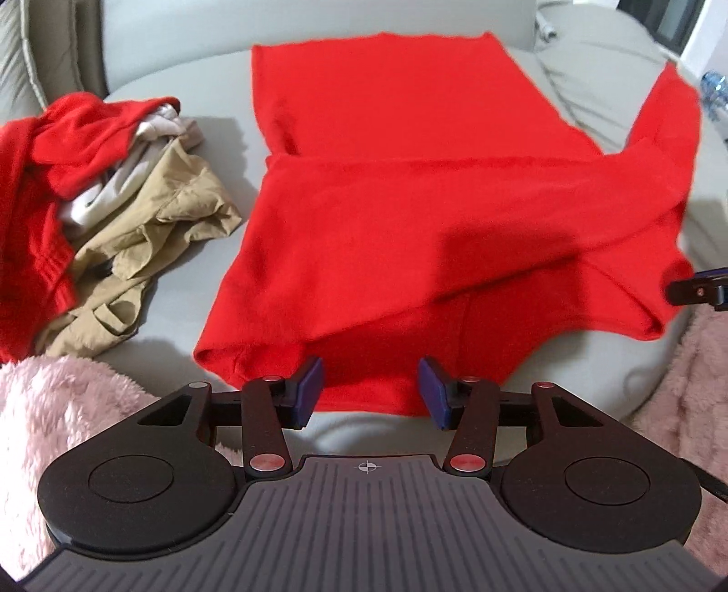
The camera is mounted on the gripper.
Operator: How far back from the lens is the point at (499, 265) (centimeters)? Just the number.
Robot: 19.4
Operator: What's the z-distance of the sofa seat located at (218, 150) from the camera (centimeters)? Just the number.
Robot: 29.8
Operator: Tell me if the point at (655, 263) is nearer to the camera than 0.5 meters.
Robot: Yes.
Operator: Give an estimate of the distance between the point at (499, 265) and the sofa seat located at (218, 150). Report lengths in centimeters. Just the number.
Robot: 28.2
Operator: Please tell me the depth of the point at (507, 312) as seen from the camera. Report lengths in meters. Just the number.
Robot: 0.182
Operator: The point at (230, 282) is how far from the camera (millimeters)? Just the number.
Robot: 179
